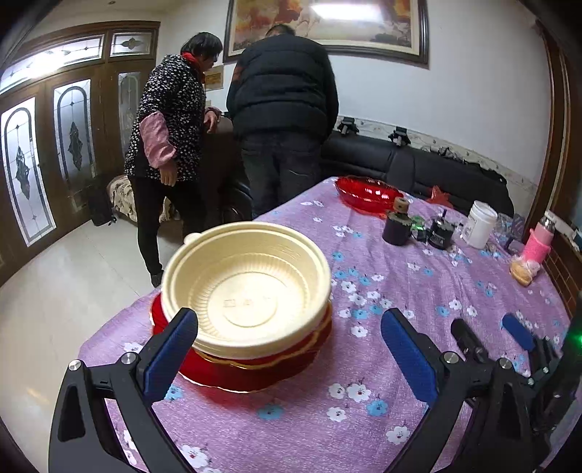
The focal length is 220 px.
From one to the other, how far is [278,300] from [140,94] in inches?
129.03

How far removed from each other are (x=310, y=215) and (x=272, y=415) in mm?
405

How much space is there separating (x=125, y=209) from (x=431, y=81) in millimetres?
2903

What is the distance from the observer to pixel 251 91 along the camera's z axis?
2.536ft

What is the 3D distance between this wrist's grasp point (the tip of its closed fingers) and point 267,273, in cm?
11.5

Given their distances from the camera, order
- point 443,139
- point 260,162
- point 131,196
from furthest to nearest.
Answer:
point 131,196, point 443,139, point 260,162

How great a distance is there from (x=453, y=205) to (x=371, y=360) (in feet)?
4.78

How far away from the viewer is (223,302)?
210 millimetres

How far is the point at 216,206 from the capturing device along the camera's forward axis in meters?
1.42

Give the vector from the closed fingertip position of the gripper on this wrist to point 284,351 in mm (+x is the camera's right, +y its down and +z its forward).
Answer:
(-4, 51, 34)

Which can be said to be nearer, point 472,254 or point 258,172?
point 472,254

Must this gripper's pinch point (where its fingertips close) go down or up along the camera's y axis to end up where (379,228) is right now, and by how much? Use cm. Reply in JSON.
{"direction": "up", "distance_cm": 7.3}

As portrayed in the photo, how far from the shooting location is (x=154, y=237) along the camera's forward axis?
1.10 m

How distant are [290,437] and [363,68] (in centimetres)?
198.8

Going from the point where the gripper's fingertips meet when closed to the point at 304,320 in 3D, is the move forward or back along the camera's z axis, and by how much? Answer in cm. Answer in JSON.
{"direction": "forward", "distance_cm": 2.9}

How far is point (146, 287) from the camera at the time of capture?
48.53 inches

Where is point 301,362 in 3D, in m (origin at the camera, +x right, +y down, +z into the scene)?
(0.010, 0.101, 0.172)

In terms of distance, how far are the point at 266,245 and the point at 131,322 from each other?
0.21 metres

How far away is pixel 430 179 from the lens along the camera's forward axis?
124.7 cm

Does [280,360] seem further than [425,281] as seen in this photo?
No

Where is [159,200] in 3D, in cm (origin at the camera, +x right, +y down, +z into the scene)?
(-67.1, -23.0, 100.4)

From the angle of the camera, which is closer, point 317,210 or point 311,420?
point 311,420

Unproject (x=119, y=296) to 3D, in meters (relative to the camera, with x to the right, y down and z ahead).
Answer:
(-1.118, 0.340, 1.135)

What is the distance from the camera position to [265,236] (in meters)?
0.24

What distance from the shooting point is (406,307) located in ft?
0.97

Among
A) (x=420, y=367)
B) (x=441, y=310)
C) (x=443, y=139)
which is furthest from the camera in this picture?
(x=443, y=139)

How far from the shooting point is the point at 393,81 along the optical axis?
121.4cm
